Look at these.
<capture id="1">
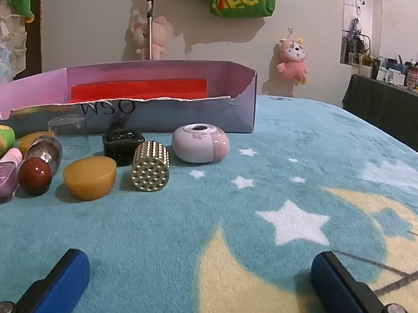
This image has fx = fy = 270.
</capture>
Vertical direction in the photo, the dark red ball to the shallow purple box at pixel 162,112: up.
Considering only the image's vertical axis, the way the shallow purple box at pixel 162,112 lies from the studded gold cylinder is up.
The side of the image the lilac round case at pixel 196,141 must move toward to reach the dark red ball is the left.
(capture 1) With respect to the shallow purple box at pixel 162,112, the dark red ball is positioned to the left in the frame.
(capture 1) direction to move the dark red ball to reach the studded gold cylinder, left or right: right
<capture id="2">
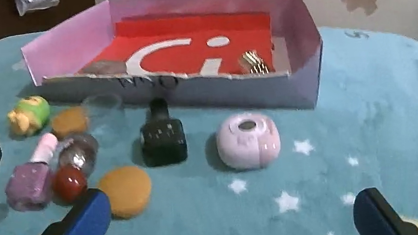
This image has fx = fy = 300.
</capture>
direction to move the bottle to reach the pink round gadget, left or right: right
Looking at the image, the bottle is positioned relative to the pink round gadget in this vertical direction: down.
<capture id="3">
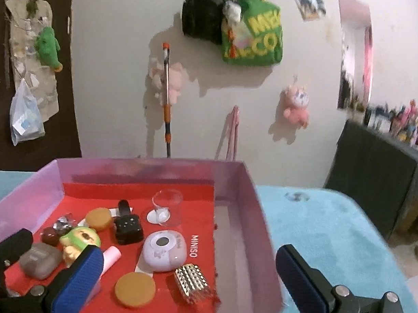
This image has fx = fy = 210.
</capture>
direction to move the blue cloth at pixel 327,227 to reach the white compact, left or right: left
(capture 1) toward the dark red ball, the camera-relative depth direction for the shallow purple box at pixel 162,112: closer
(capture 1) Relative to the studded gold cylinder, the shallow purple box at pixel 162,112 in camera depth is farther.
